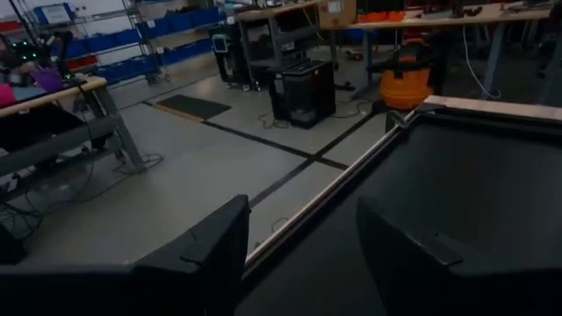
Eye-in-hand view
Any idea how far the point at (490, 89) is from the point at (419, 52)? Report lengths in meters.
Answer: 0.71 meters
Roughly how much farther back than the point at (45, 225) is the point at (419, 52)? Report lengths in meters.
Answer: 0.41 meters
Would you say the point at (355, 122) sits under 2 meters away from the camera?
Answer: no
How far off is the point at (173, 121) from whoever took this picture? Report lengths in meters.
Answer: 3.50 meters
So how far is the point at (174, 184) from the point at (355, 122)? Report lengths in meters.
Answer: 1.69 meters
